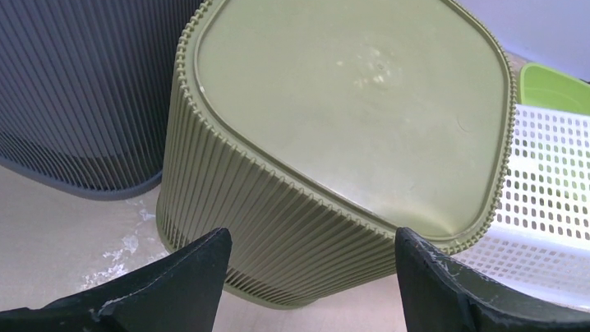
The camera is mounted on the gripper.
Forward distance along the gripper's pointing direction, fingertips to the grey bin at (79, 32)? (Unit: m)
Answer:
Something like 0.11m.
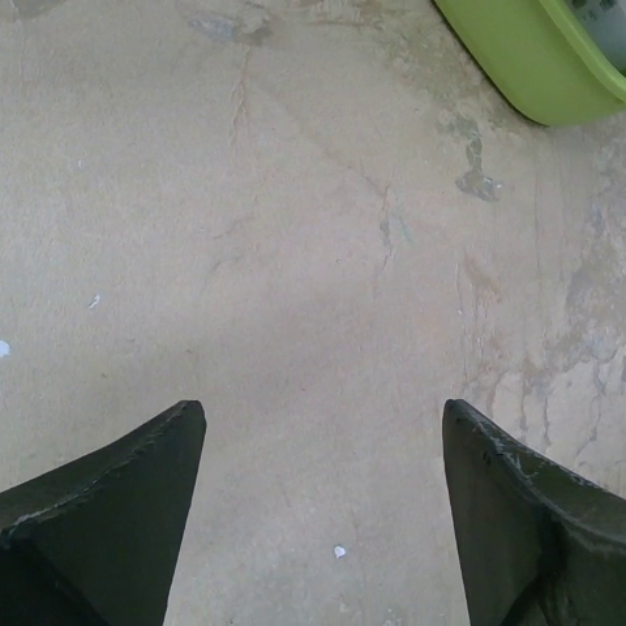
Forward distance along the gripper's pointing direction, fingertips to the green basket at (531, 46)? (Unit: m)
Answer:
Something like 0.26m.
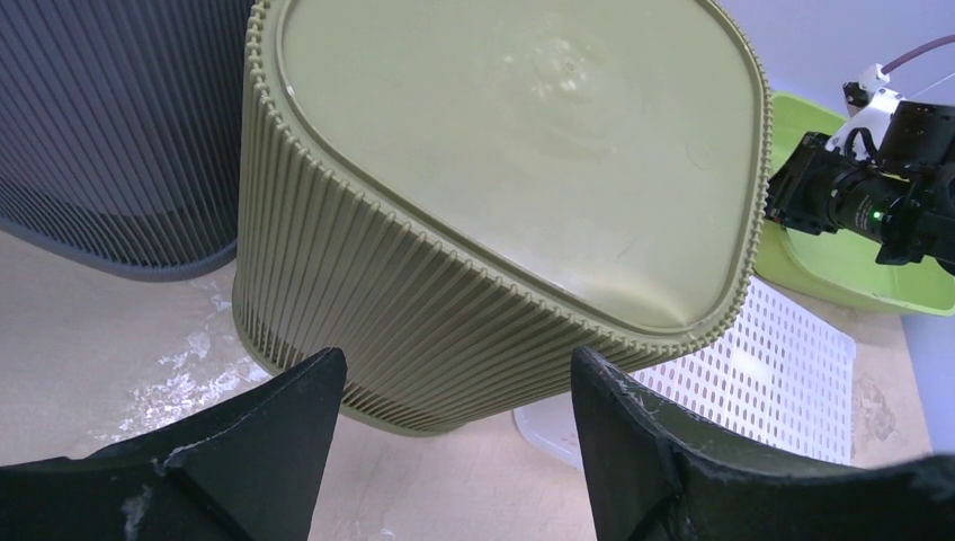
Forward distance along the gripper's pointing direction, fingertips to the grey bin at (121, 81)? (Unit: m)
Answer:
Something like 0.11m.
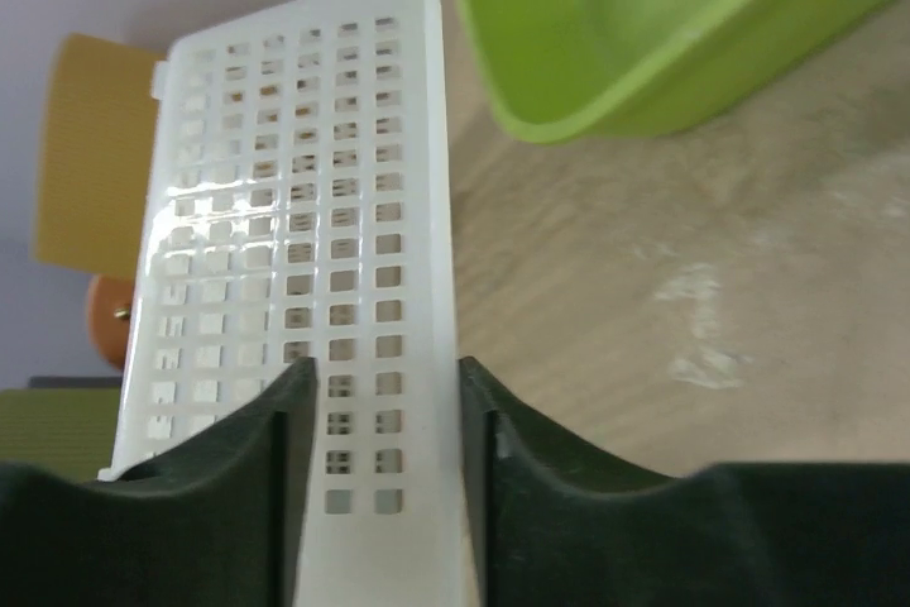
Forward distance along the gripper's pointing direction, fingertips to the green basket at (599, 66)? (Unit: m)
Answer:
Something like 0.21m.
